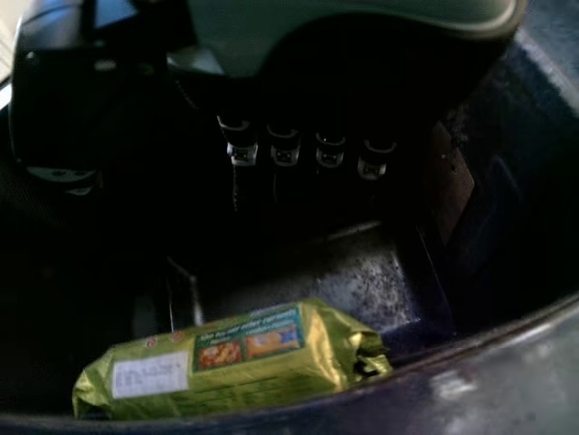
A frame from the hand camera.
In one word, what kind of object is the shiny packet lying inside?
Container
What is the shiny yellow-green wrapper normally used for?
Packaging food
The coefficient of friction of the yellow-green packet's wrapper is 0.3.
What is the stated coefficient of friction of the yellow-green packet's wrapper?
0.3
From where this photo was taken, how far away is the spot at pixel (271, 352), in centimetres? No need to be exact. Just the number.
12
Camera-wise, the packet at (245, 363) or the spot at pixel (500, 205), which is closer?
packet at (245, 363)
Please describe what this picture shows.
The picture shows a shiny yellow-green packet lying at the bottom of a dark container, with part of a gripper that has a row of four small, similar dark fittings with pale markings visible above it.
